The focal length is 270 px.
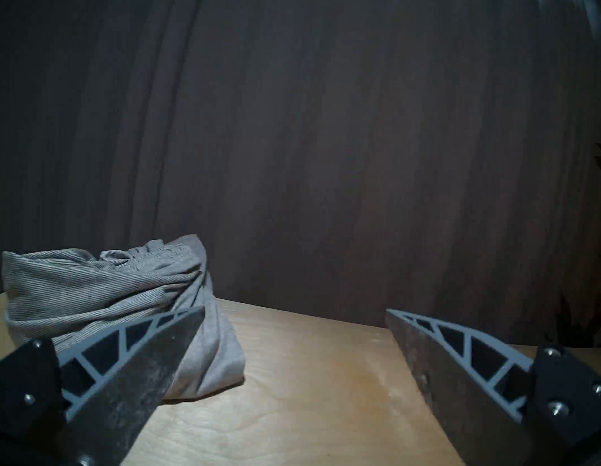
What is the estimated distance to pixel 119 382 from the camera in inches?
2.36

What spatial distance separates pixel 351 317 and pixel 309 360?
759 millimetres

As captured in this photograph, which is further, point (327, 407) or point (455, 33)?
point (455, 33)

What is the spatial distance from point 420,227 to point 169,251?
87.8 cm

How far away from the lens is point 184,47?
0.816m

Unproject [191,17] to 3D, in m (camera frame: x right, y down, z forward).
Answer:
(-0.365, -0.730, 0.804)

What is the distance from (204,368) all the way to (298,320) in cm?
19.2

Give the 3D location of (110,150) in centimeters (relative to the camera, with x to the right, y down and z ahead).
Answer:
(-65.9, -28.7, 86.4)

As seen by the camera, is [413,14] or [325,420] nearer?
[325,420]

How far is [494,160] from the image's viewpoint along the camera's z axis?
0.922 metres

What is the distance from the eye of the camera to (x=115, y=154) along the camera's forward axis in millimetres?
856

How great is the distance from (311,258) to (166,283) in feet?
2.496

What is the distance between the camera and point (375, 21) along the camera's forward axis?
0.861 m

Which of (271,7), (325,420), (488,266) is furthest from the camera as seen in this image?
(488,266)

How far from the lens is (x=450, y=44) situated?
0.865 m

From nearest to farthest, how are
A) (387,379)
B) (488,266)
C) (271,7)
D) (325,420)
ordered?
(325,420) → (387,379) → (271,7) → (488,266)

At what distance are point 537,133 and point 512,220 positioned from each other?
1.182 ft

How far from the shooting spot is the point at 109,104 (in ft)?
2.768

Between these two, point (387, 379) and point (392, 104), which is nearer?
point (387, 379)

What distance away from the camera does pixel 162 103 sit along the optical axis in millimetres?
830

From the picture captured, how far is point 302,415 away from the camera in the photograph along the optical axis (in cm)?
22.1

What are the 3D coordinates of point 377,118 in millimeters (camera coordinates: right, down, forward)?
(265, -394, 910)

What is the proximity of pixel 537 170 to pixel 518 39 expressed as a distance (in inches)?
21.03
